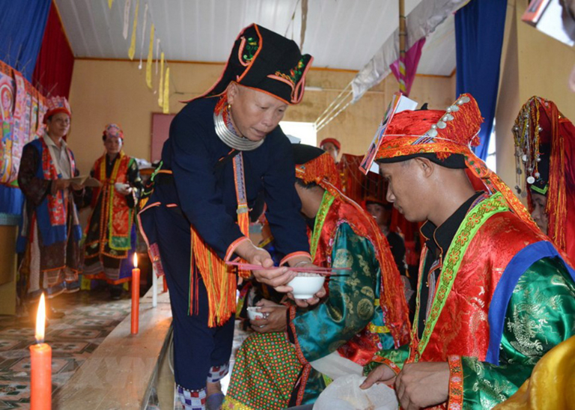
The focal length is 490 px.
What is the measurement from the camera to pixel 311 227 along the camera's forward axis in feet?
7.40

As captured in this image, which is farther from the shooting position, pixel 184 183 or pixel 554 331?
pixel 184 183

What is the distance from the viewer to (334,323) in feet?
5.61

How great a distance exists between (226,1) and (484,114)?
4.10 meters

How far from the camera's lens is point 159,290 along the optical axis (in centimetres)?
388

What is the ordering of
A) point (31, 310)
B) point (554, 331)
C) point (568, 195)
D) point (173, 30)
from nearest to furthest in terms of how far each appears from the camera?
point (554, 331)
point (568, 195)
point (31, 310)
point (173, 30)

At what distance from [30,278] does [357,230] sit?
11.3ft

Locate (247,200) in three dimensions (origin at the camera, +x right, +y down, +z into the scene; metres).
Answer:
(-0.17, -0.02, 2.04)

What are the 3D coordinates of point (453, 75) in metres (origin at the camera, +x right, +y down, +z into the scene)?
(3.08, -2.41, 9.09)

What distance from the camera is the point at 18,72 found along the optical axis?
527 centimetres

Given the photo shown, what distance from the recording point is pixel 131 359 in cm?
181

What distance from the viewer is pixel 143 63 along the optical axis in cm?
822

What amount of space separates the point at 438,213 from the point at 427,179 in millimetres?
95

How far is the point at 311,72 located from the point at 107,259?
531 cm

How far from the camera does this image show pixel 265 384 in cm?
191

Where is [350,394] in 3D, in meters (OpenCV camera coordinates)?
(0.18, 0.54, 1.40)

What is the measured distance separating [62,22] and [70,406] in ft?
24.7

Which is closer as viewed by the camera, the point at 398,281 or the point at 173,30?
the point at 398,281

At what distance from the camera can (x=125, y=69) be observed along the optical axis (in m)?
8.54

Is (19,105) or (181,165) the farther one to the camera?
(19,105)

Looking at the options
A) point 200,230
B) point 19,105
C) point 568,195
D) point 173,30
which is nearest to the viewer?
point 200,230

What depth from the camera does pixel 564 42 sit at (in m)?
0.50

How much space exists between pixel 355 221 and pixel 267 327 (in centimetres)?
52
